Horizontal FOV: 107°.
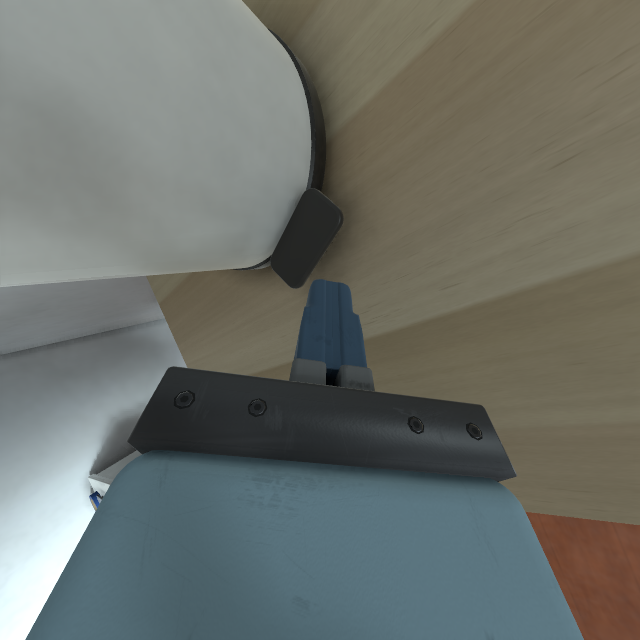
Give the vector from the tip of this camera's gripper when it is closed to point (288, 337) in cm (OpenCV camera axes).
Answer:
(-4.7, 3.2, 20.4)

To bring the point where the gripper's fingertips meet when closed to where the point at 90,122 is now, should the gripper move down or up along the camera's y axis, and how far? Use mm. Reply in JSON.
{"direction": "up", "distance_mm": 80}

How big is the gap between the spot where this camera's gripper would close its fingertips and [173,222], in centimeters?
12.0

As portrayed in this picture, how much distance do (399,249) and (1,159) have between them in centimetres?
24.5

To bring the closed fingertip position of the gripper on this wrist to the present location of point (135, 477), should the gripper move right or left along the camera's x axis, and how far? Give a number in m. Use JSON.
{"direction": "left", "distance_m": 0.038}

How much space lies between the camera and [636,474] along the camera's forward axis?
0.597 feet

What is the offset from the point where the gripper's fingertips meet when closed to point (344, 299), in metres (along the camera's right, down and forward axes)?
(0.009, -0.003, -0.023)

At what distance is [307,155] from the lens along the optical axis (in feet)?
0.728

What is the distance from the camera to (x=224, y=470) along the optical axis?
49 millimetres

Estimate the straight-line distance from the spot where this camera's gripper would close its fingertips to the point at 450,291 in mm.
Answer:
147

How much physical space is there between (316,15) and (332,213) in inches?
7.41

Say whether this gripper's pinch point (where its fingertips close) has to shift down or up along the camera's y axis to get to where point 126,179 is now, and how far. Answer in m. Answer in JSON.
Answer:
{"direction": "up", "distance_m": 0.067}

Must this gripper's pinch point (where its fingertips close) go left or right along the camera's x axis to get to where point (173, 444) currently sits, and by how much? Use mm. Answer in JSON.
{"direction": "left", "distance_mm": 34}

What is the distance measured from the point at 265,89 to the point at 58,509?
1726 millimetres

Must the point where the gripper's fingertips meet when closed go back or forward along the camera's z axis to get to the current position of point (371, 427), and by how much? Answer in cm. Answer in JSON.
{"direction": "back", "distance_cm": 6.9}

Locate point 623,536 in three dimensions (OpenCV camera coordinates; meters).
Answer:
(1.010, 0.721, 0.781)

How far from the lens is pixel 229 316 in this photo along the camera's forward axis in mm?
393

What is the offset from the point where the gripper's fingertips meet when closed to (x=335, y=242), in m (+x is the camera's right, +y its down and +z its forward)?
(0.015, -0.080, 0.132)

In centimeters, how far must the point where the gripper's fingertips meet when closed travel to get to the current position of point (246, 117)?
14.4

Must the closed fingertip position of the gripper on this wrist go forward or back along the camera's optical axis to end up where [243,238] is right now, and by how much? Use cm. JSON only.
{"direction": "forward", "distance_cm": 8.7}
